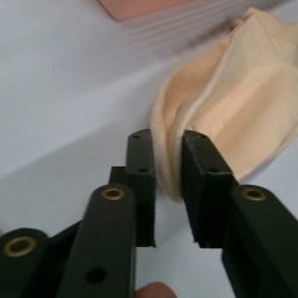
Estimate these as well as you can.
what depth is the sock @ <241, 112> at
About 6.5 in.
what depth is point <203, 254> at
About 4.7 in.
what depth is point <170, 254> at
About 4.4 in.
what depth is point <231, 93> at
About 6.5 in.
